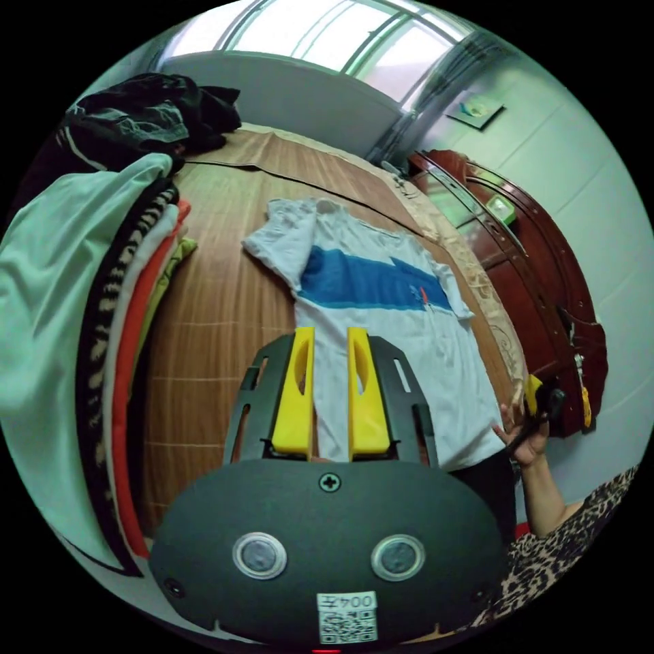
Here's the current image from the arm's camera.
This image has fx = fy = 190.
- how far is it point column 393, row 422 to point column 331, row 296
Measure in centimetres. Just the number.
= 33.7
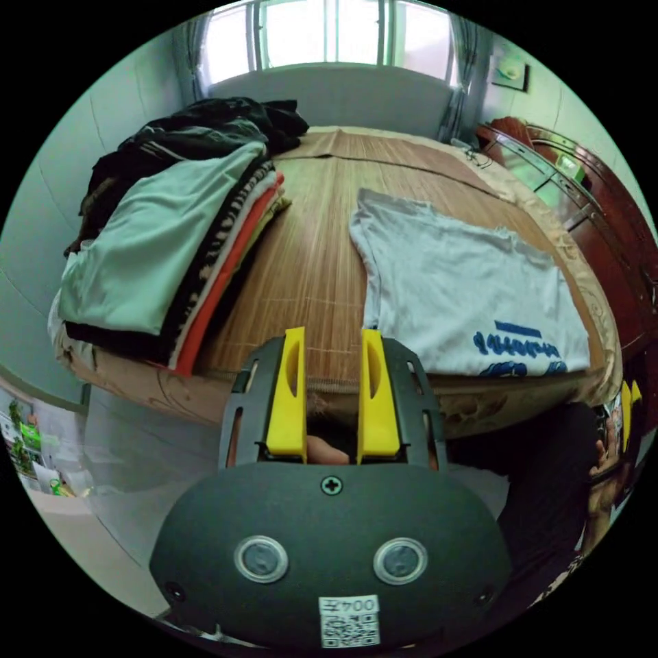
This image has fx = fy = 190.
- how far is it point column 256, row 227 to point column 332, row 379
Measure in centimetres. Just the number.
= 32.6
